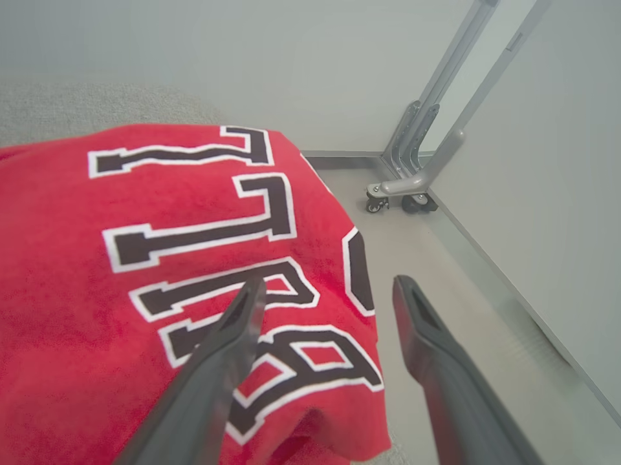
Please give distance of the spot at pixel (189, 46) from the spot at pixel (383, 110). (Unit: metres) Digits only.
0.420
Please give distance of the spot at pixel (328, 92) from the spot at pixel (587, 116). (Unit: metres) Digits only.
0.447
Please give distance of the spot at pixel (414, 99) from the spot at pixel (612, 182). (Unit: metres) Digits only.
0.434
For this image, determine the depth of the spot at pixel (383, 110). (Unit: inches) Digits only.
29.5
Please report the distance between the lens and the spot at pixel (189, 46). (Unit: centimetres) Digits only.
53.0
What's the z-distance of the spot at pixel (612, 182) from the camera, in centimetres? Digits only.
45.1
